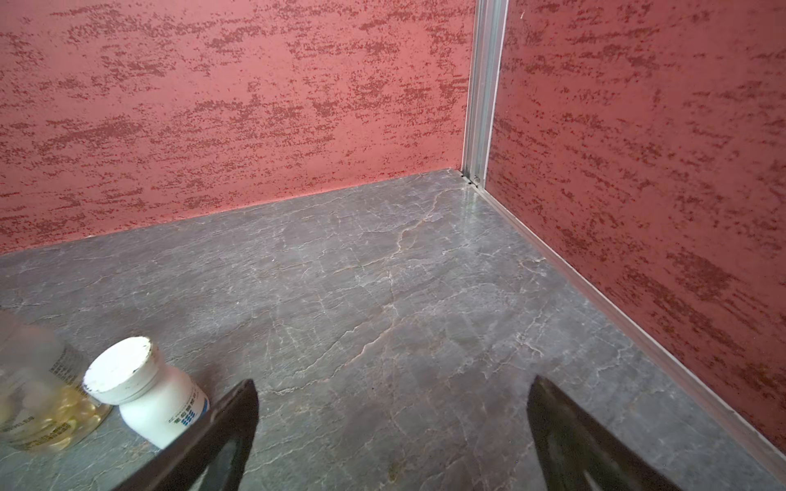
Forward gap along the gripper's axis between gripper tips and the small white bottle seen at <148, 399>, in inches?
About 1.7 in.
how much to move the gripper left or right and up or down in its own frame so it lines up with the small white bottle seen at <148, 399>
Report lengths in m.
0.138 m left; 0.063 m down.
